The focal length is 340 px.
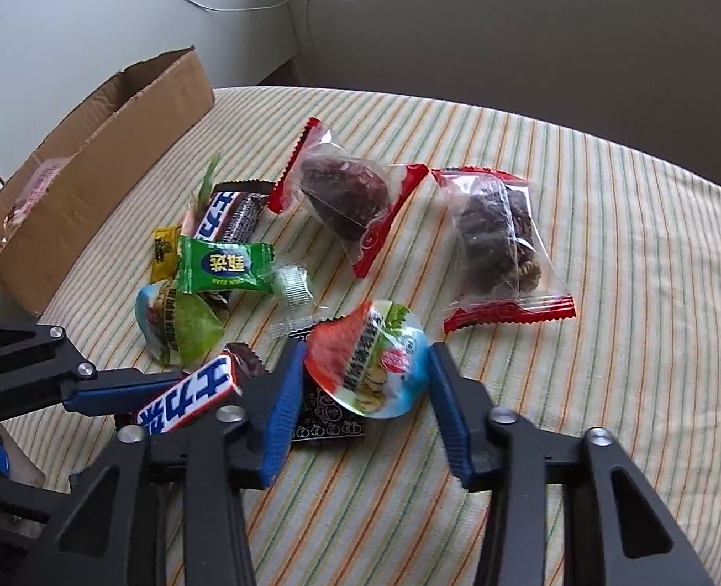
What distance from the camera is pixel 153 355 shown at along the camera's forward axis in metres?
0.147

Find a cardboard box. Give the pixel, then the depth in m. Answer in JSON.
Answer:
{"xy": [100, 180], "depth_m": 0.188}

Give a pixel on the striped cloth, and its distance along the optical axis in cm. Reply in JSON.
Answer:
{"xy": [609, 302], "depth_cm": 12.6}

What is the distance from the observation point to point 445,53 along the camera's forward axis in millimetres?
483

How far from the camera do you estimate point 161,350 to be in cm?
14.0

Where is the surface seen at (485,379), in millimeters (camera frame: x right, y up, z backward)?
(47, -34, -122)

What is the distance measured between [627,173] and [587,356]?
0.438 feet

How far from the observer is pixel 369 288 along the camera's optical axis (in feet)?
0.490

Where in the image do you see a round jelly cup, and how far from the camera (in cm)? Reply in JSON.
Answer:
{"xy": [371, 357], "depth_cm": 11.1}

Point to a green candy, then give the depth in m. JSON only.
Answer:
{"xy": [219, 266], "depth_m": 0.140}

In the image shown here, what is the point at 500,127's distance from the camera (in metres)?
0.191

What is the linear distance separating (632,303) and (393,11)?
0.596 m

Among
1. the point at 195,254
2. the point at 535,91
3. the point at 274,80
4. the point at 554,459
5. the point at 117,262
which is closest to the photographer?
the point at 554,459

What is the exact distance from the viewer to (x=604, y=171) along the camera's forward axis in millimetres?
162

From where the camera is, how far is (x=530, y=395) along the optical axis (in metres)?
0.115

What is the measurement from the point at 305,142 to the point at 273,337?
0.094 metres

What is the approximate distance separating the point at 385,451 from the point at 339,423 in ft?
0.065

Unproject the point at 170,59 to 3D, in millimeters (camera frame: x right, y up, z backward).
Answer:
(-188, 223, -237)

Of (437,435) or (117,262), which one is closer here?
(437,435)

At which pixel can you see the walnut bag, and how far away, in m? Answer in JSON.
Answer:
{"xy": [498, 241], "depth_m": 0.121}

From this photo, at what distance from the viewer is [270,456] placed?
0.074 meters
